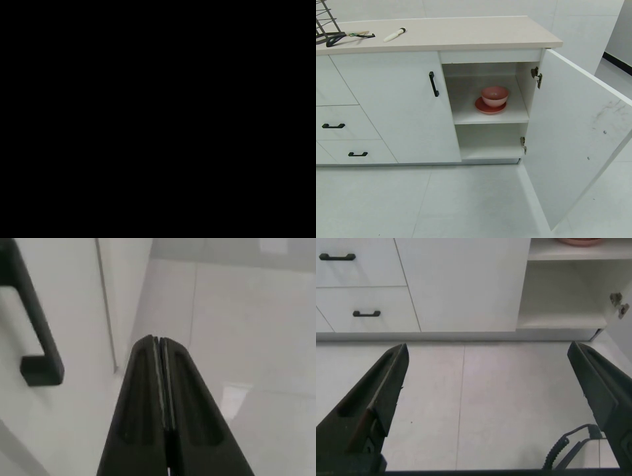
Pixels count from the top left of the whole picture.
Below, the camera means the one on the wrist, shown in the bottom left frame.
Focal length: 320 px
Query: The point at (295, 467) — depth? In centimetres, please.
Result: Depth: 72.6 centimetres.
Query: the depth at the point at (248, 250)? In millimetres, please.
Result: About 1053 millimetres.
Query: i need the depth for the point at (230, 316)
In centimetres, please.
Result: About 100.2 centimetres.
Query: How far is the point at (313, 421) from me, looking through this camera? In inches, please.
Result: Somewhere near 31.2 inches.
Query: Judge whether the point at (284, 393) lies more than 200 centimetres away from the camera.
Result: Nope.
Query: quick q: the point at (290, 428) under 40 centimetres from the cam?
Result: Nope.
